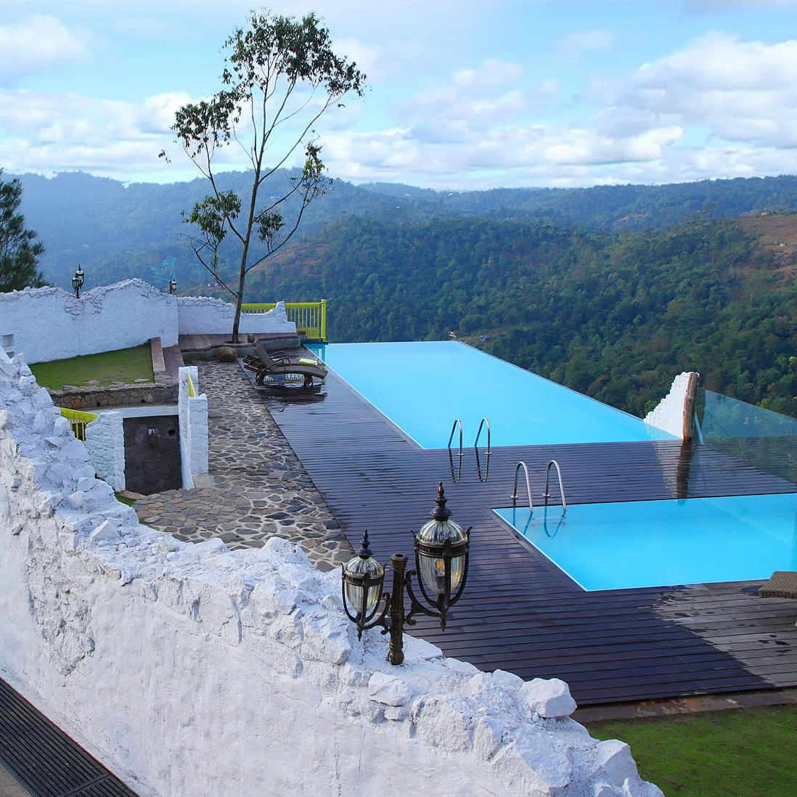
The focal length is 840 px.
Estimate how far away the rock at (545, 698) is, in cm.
365.2
